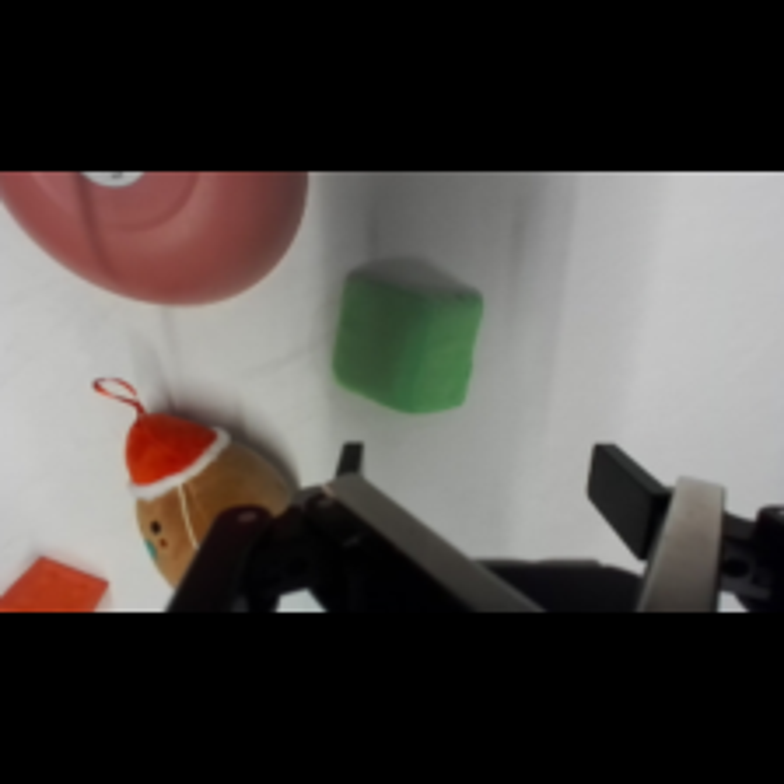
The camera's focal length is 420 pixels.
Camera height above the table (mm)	301
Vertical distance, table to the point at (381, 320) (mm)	34
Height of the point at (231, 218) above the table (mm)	48
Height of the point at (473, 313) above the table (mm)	22
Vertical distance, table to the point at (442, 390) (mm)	31
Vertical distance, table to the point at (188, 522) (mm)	73
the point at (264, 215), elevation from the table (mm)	38
